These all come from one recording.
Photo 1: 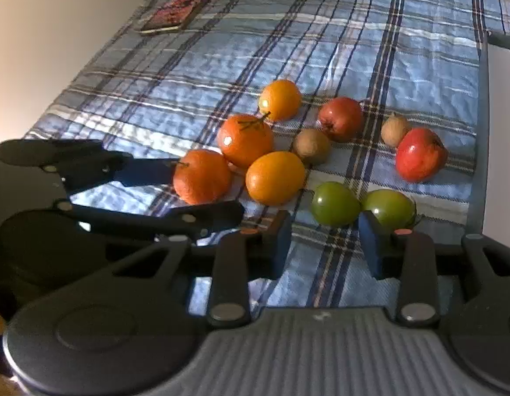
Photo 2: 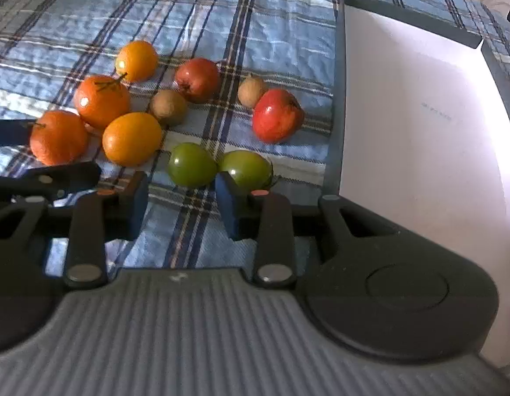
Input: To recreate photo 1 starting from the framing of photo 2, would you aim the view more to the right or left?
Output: Left.
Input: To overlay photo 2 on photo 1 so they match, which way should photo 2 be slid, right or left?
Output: Right.
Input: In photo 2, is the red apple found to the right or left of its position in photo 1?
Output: Left.
